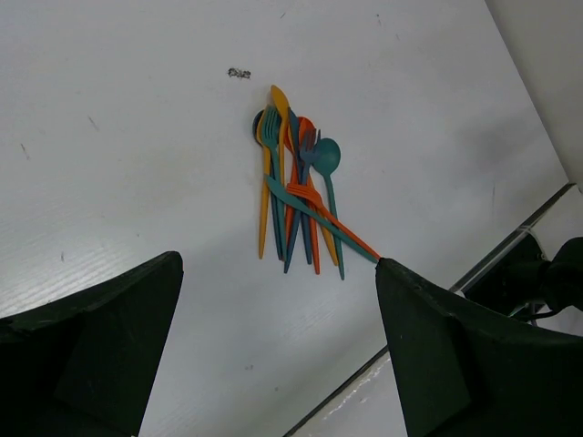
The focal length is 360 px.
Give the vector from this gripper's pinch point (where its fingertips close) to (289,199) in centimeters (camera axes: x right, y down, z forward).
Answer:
(0.3, -4.2, 26.0)

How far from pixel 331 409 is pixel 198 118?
1.184ft

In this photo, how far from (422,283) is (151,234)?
30.8cm

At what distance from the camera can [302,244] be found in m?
0.43

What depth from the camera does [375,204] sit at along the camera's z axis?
484 millimetres

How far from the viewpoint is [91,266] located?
33.1 centimetres

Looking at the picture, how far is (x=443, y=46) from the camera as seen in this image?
1.973ft

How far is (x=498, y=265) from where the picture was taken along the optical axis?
0.56 meters

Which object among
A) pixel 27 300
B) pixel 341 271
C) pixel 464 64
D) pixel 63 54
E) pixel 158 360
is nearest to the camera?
pixel 158 360

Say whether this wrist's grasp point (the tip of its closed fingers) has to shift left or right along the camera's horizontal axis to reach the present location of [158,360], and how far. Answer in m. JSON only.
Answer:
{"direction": "left", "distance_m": 0.042}

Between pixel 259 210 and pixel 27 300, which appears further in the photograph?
pixel 259 210

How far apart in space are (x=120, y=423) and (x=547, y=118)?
84.4cm

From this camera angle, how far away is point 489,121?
0.62 metres

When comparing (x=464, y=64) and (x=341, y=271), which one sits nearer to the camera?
(x=341, y=271)

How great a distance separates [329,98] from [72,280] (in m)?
0.37

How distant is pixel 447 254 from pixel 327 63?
0.32 m

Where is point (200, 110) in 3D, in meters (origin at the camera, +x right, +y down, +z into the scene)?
(-0.102, -0.125, 0.401)

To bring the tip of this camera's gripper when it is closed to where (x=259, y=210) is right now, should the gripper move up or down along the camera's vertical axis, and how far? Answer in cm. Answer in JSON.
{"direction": "up", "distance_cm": 2.9}

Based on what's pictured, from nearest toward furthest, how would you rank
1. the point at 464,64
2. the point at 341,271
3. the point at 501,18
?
the point at 341,271, the point at 464,64, the point at 501,18

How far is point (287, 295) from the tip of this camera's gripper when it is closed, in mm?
268

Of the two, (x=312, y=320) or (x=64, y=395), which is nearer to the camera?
(x=64, y=395)

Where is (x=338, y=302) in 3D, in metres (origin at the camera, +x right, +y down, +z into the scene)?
(0.057, 0.098, 0.435)

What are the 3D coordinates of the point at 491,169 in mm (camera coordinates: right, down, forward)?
(338, -88, 600)

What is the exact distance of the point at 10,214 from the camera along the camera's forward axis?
12.25 inches

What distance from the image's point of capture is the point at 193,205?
0.38 m

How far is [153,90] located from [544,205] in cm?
67.9

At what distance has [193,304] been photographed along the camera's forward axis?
364 millimetres
